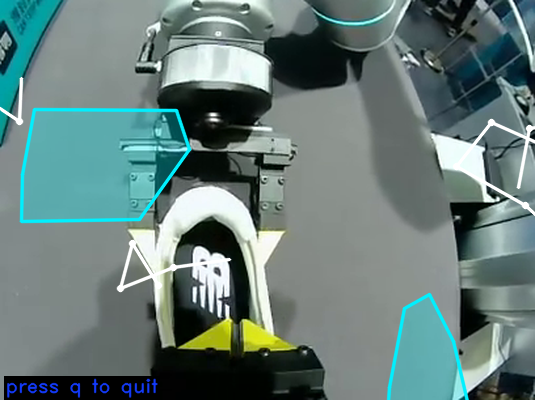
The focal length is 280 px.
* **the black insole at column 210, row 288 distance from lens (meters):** 0.200
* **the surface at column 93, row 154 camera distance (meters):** 0.247
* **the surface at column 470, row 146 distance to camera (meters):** 0.771
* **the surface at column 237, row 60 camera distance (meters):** 0.130
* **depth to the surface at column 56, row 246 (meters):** 0.213
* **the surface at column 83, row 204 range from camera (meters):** 0.232
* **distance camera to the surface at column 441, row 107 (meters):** 1.622
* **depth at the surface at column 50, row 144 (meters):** 0.235
